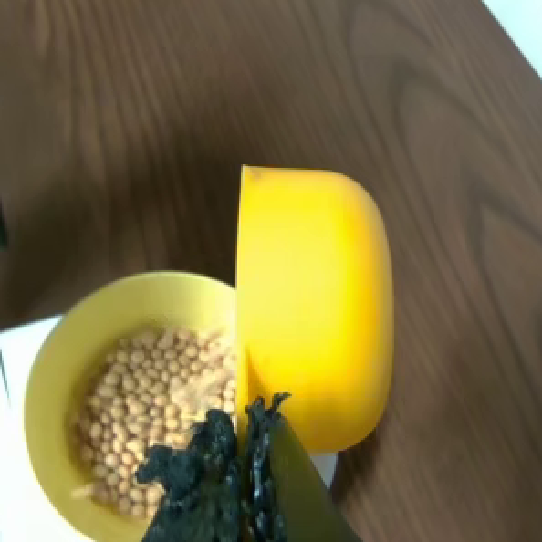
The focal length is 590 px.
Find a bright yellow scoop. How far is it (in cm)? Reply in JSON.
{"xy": [312, 280], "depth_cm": 11.4}
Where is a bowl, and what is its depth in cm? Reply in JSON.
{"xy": [163, 298], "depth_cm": 28.0}
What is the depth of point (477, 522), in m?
0.31
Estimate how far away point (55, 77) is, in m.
0.42
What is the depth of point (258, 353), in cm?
11.2
